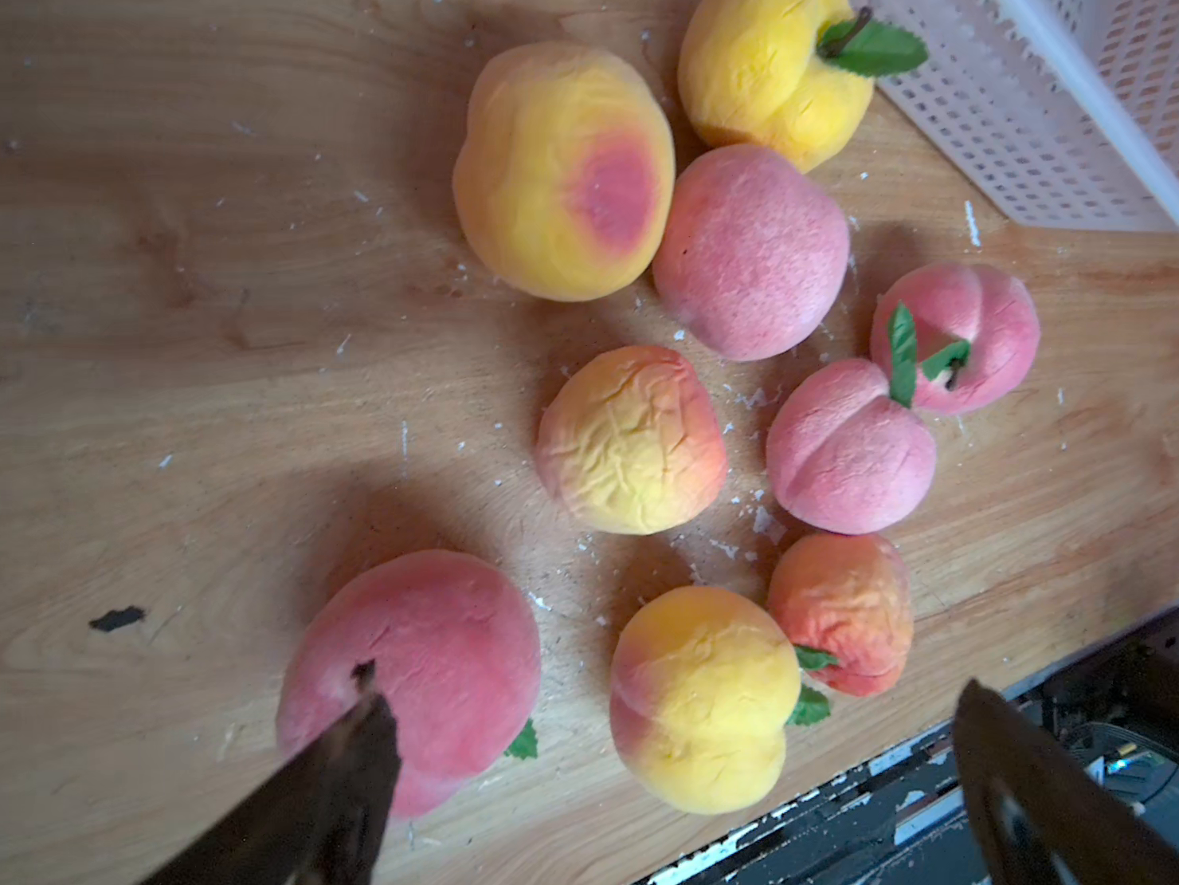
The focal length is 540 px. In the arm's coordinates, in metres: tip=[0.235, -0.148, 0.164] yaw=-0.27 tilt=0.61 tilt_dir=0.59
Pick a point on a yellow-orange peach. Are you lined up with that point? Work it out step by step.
Yellow-orange peach: at (630, 440)
Going straight down, the gripper lands at: (514, 535)
Gap right in the picture ≈ 0.028 m
Gap up in the picture ≈ 0.041 m
Picture right, in the arm's axes = (cos(yaw), sin(yaw)) = (cos(-0.27), sin(-0.27)) = (0.964, -0.267)
Picture up, in the arm's axes = (-sin(yaw), cos(yaw)) = (0.267, 0.964)
Move = gap right × picture right + gap up × picture up = 0.028 × (0.964, -0.267) + 0.041 × (0.267, 0.964) = (0.038, 0.032) m
New position = tip + move = (0.235, -0.148) + (0.038, 0.032) = (0.273, -0.116) m
Distance to move = √(0.038² + 0.032²) = 0.050 m
Lined up (within 0.02 m)? 0.050 ≥ 0.02, so no
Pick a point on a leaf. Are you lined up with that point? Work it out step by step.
Leaf: at (530, 753)
Going straight down, the gripper lands at: (514, 535)
Gap right in the picture ≈ 0.000 m
Gap up in the picture ≈ -0.073 m
Picture right, in the arm's axes = (cos(yaw), sin(yaw)) = (cos(-0.27), sin(-0.27)) = (0.964, -0.267)
Picture up, in the arm's axes = (-sin(yaw), cos(yaw)) = (0.267, 0.964)
Move = gap right × picture right + gap up × picture up = 0.000 × (0.964, -0.267) + (-0.073) × (0.267, 0.964) = (-0.019, -0.070) m
New position = tip + move = (0.235, -0.148) + (-0.019, -0.070) = (0.216, -0.218) m
Distance to move = √((-0.019)² + (-0.070)²) = 0.073 m
Lined up (within 0.02 m)? 0.073 ≥ 0.02, so no
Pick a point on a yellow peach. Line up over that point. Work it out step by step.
Yellow peach: at (566, 158)
Going straight down, the gripper lands at: (514, 535)
Gap right in the picture ≈ 0.004 m
Gap up in the picture ≈ 0.121 m
Picture right, in the arm's axes = (cos(yaw), sin(yaw)) = (cos(-0.27), sin(-0.27)) = (0.964, -0.267)
Picture up, in the arm's axes = (-sin(yaw), cos(yaw)) = (0.267, 0.964)
Move = gap right × picture right + gap up × picture up = 0.004 × (0.964, -0.267) + 0.121 × (0.267, 0.964) = (0.036, 0.116) m
New position = tip + move = (0.235, -0.148) + (0.036, 0.116) = (0.271, -0.032) m
Distance to move = √(0.036² + 0.116²) = 0.121 m
Lined up already (within 0.02 m)? 0.121 ≥ 0.02, so no
